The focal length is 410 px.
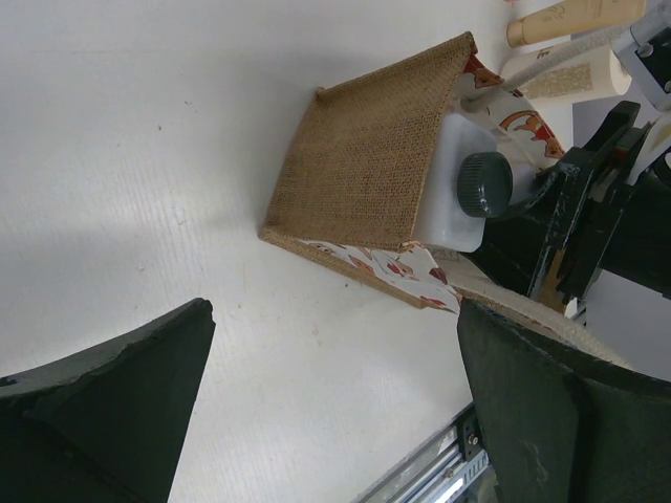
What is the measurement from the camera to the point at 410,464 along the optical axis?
48.6 centimetres

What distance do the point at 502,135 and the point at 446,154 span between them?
133mm

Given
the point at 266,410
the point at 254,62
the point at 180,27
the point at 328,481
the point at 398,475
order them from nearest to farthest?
1. the point at 180,27
2. the point at 254,62
3. the point at 266,410
4. the point at 328,481
5. the point at 398,475

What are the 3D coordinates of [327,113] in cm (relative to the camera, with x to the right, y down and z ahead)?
(-0.7, -11.5, 33.3)

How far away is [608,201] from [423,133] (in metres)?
0.101

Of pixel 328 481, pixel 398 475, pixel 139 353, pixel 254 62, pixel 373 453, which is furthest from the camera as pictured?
pixel 398 475

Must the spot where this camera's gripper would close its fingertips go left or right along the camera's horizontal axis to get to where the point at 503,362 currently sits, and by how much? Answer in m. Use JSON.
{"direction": "right", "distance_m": 0.042}

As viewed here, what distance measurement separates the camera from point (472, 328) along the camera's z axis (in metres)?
0.130

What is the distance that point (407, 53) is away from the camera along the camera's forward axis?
41.5 centimetres

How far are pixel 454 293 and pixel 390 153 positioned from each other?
0.095 metres

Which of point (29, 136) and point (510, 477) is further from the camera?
point (29, 136)

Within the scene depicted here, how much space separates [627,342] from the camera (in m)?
0.727

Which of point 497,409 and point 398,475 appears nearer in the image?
point 497,409

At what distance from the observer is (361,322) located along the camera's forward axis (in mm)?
412

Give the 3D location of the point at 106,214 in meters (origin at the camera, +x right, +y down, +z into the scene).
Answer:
(-0.149, -0.027, 0.265)

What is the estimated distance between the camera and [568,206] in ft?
0.677

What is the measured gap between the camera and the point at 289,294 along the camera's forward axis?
358mm

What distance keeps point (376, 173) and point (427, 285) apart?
82 millimetres

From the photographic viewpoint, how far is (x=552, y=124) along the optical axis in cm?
60.8

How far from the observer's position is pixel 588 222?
0.218 metres

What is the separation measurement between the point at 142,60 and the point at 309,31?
0.467 feet

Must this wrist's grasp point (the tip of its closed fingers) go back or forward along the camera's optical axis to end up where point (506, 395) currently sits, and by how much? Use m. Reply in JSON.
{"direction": "back", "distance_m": 0.048}

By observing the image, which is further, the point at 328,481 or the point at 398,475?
the point at 398,475

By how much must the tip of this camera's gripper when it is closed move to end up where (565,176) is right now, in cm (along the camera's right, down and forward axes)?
(11.3, -5.7, 5.2)

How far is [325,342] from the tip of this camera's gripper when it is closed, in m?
0.246

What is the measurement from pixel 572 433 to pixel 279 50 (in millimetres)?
334

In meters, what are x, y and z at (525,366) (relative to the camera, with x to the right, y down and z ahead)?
(0.042, 0.025, 0.091)
